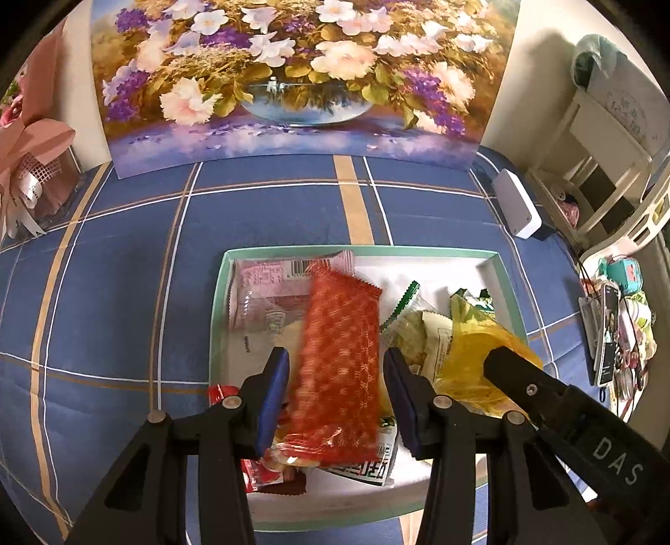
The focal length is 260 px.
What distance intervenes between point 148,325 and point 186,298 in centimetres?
5.0

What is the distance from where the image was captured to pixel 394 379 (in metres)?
0.10

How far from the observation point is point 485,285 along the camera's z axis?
0.870ft

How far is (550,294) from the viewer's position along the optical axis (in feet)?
0.92

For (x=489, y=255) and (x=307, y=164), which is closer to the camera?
(x=489, y=255)

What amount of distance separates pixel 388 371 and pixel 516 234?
0.34 m

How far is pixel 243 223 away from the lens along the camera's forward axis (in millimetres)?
264

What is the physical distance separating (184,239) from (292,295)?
155mm

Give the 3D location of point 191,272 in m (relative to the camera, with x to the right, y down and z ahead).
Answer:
(-0.143, -0.015, 0.231)

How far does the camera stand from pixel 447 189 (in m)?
0.34

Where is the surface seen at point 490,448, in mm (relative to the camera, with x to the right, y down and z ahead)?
(51, 52, 60)

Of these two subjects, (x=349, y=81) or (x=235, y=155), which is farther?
(x=235, y=155)

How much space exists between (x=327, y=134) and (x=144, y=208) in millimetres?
266

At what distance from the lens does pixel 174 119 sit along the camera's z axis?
240mm

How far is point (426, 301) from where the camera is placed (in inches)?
9.64

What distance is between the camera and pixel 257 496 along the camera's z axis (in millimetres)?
151

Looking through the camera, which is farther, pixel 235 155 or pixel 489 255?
pixel 235 155
